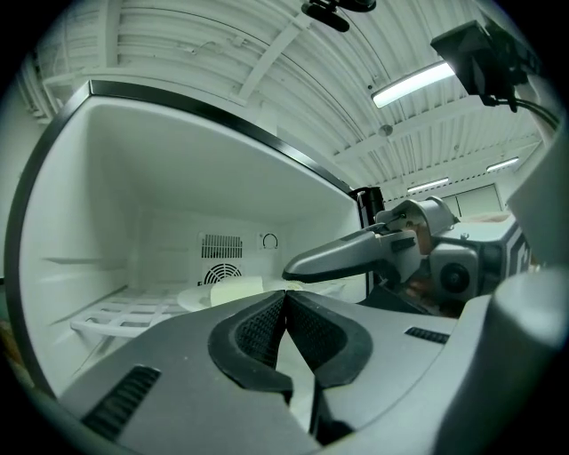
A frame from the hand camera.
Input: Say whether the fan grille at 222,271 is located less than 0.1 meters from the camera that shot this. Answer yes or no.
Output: No.
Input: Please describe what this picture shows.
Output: The picture shows a wide-angle view over a grey and black robotic gripper facing an open, white-lined compartment with vents in its back wall, with another robotic gripper to the right and a white ceiling with lights overhead.
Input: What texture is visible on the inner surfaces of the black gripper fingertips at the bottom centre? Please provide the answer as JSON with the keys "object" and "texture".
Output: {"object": "black gripper fingertips", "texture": "small raised bumps in a grid-like pattern"}
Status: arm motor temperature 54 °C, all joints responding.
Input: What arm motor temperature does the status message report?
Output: 54 °C
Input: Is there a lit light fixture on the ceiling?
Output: Yes, a lit light fixture is visible on the ceiling.
